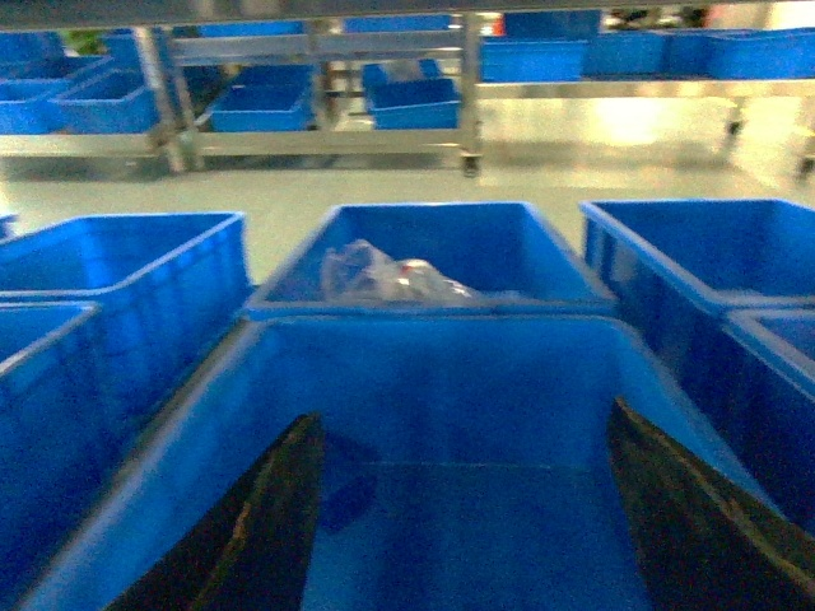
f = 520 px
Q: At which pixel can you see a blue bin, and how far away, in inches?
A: (433, 382), 18.5 inches
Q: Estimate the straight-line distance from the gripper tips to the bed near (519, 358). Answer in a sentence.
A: I can't find the bed in this picture.
